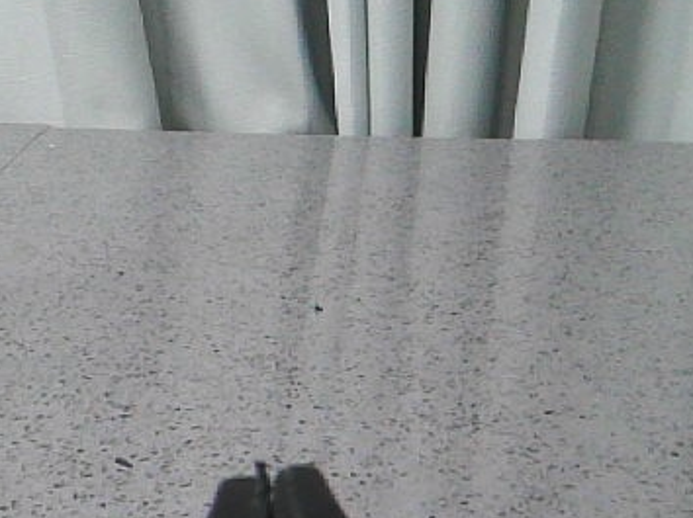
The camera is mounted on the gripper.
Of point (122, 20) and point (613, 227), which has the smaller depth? Point (613, 227).
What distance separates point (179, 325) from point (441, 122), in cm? ~32.6 cm.
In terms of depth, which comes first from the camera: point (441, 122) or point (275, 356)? Point (275, 356).
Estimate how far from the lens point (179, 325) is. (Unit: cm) ~35.6 cm.
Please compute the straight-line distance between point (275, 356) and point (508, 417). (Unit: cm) ~8.3 cm.
